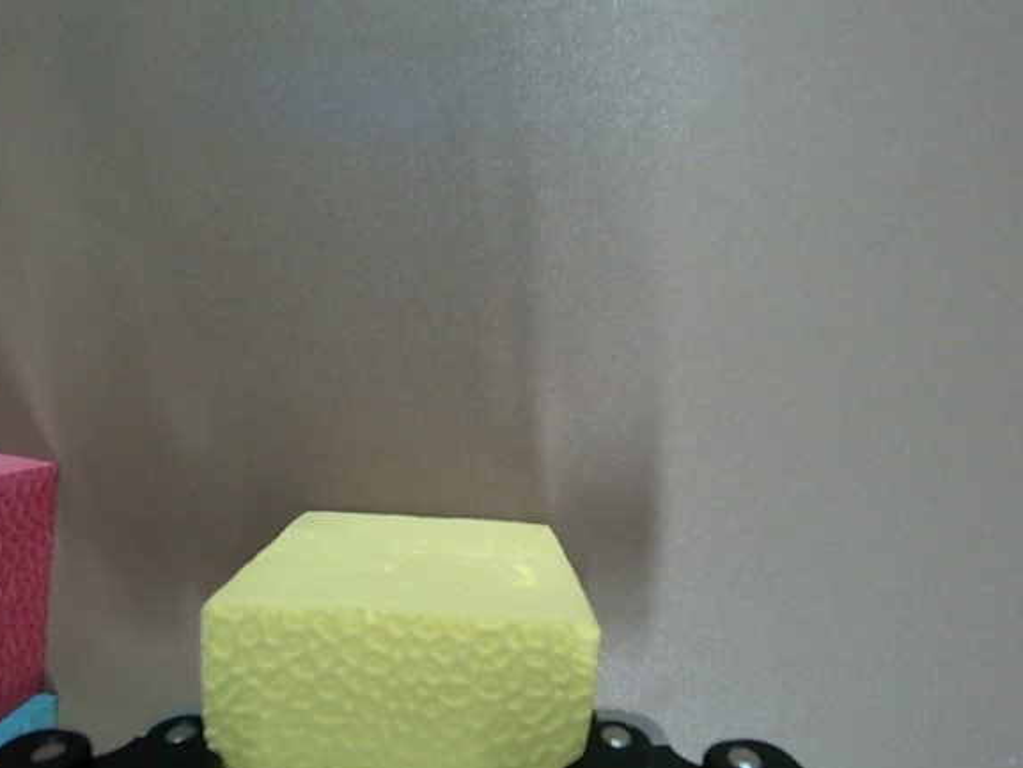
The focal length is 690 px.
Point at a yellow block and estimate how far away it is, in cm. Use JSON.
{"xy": [403, 664], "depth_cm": 10.2}
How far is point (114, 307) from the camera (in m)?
0.163
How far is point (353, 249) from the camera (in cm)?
16.0
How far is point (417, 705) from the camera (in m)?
0.103
